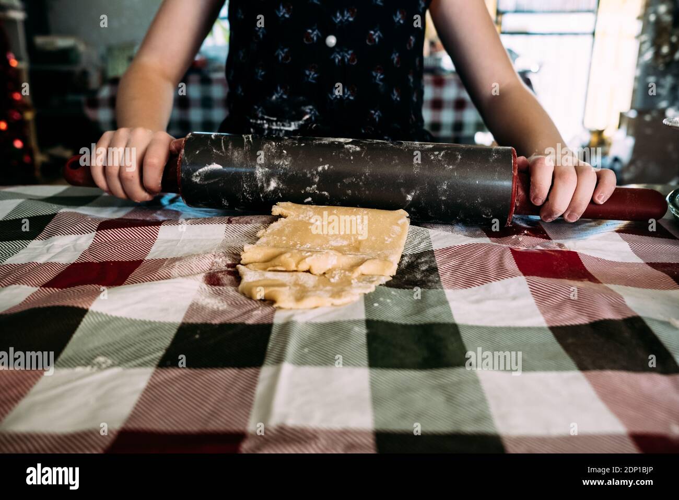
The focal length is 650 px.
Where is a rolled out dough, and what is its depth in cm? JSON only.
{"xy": [322, 255], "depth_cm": 42.5}
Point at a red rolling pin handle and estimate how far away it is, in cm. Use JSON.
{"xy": [609, 208], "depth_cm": 48.8}
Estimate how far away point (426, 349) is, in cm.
35.3
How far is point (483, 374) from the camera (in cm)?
33.6
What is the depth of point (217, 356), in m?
0.346
